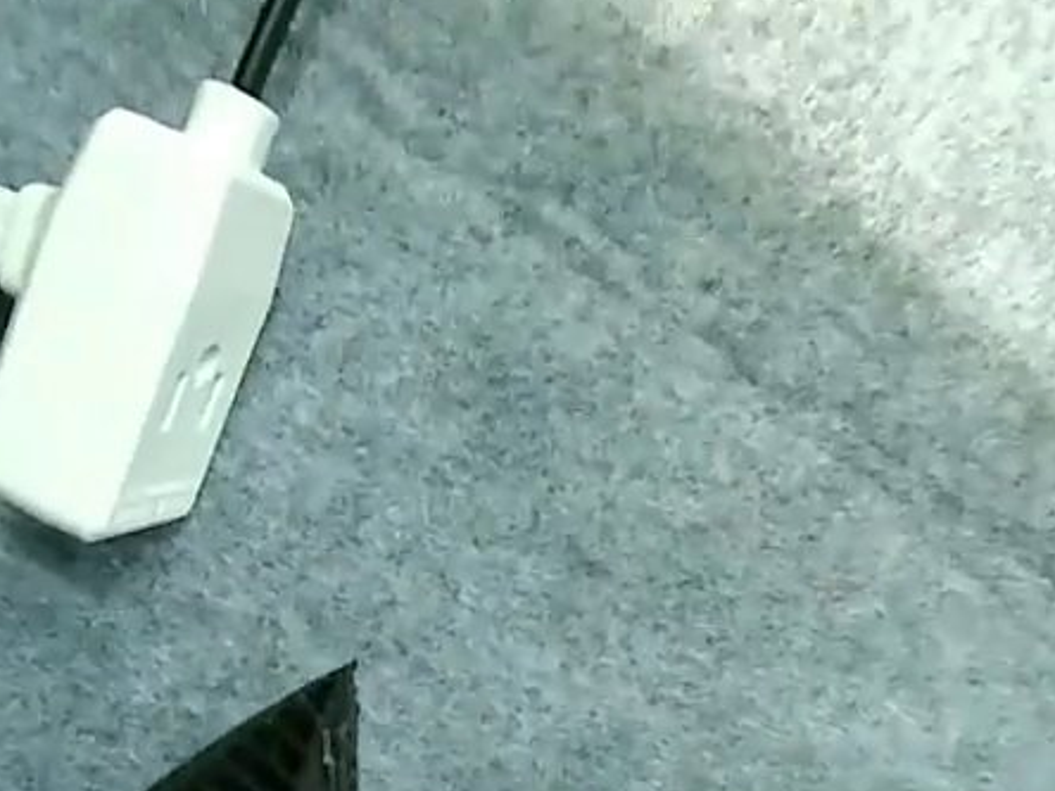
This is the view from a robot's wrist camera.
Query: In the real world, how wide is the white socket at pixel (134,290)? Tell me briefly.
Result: For the white socket at pixel (134,290), the width is 3.0 cm.
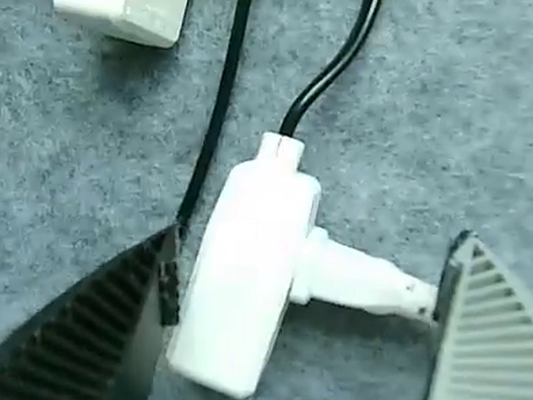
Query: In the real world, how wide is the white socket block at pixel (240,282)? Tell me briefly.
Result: For the white socket block at pixel (240,282), the width is 2.1 cm.
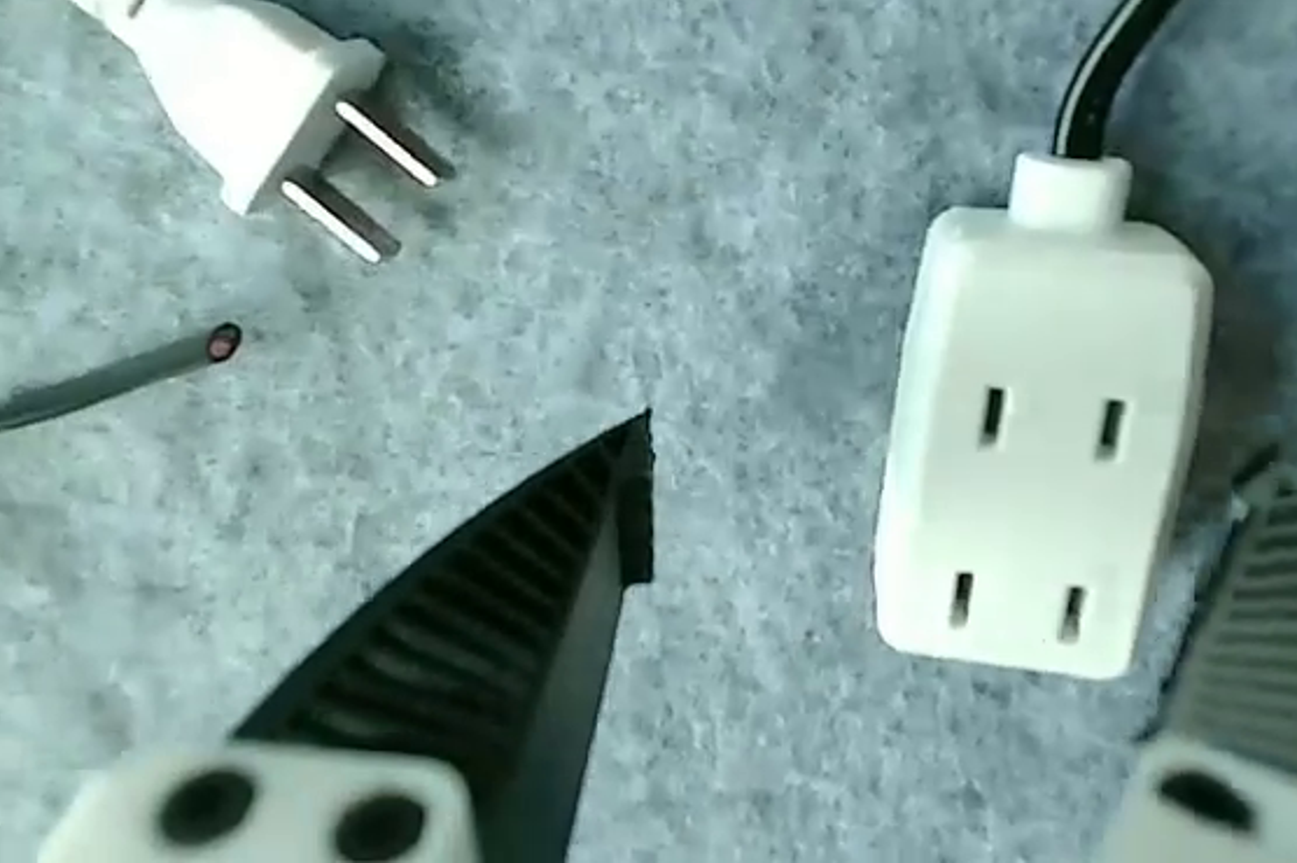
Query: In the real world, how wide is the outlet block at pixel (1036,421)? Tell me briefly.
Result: For the outlet block at pixel (1036,421), the width is 3.0 cm.
